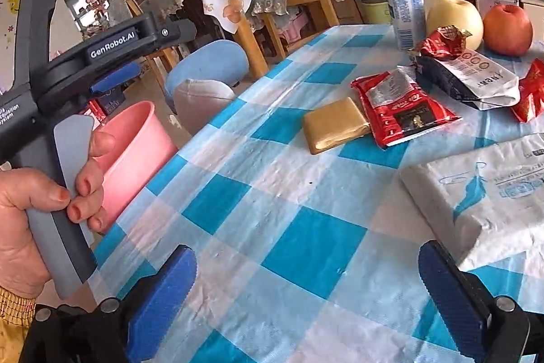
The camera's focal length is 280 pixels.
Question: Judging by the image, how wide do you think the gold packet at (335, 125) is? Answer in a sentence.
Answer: My estimate is 6 centimeters.

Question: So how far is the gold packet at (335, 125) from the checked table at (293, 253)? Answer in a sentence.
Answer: My estimate is 13 centimeters.

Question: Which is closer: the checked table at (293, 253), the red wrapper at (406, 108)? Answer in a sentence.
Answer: The checked table is closer to the camera.

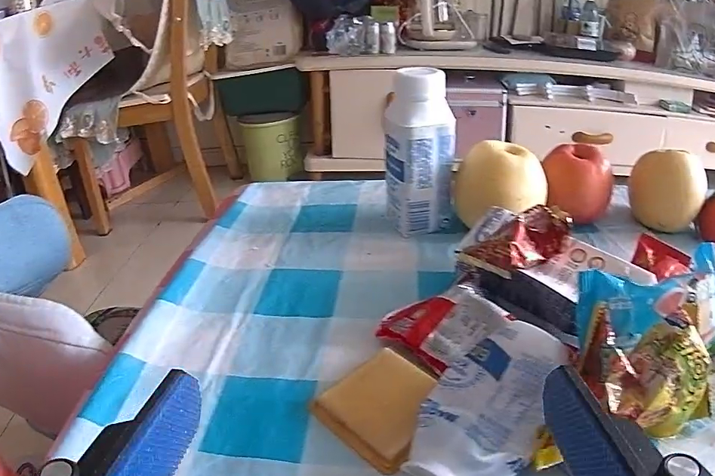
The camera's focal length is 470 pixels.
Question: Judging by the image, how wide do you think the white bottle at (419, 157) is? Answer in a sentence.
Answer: My estimate is 6 centimeters.

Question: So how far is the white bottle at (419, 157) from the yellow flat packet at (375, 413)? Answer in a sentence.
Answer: My estimate is 20 centimeters.

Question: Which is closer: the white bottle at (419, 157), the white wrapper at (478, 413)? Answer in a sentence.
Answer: The white wrapper is closer to the camera.

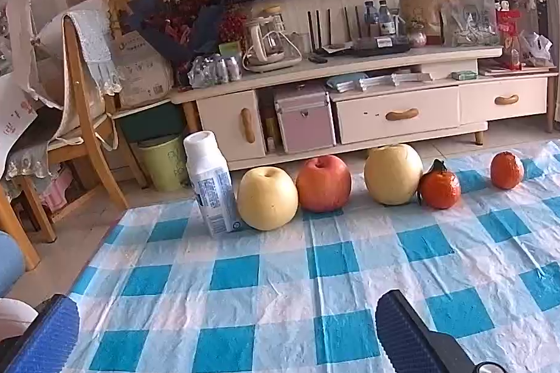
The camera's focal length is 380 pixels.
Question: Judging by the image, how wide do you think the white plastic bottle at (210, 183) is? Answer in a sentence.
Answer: My estimate is 5 centimeters.

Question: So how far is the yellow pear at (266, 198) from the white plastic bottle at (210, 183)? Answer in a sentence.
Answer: My estimate is 7 centimeters.

